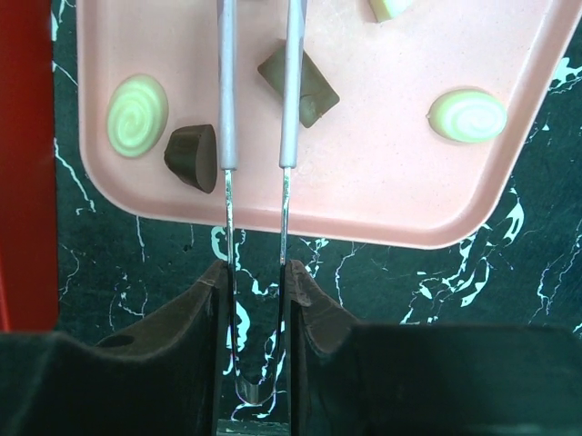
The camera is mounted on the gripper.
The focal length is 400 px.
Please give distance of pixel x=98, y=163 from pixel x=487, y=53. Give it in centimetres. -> approximately 20 centimetres
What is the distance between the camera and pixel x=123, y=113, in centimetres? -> approximately 17 centimetres
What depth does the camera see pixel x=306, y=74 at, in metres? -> approximately 0.18 metres
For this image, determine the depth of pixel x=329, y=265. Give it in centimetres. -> approximately 24 centimetres
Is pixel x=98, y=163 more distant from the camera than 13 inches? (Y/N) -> N
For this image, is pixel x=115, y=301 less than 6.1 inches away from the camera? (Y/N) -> N
